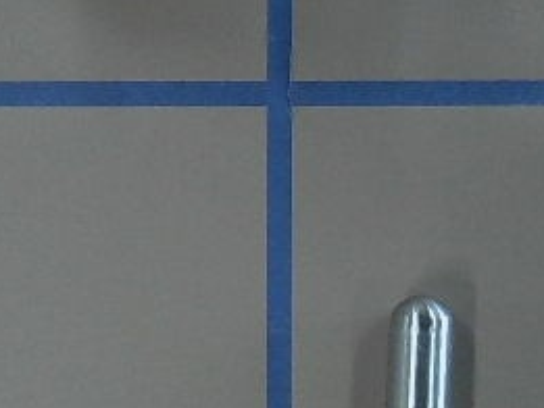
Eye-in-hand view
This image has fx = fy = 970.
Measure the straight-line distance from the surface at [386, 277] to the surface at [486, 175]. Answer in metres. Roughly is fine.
0.06
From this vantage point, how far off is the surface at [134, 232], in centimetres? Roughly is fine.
38
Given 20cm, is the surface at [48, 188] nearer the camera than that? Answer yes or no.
No.
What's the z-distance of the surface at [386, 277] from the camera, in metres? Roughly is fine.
0.38
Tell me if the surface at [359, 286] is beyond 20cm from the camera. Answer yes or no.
Yes.
